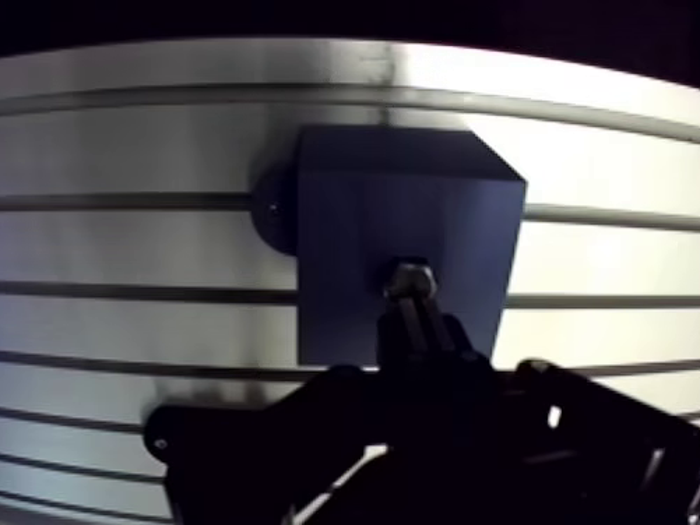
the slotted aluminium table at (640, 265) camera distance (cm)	26.4
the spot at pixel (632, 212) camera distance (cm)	25.7
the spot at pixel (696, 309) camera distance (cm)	28.3
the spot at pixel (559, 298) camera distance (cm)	27.8
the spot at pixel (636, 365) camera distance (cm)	30.5
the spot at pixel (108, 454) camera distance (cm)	31.3
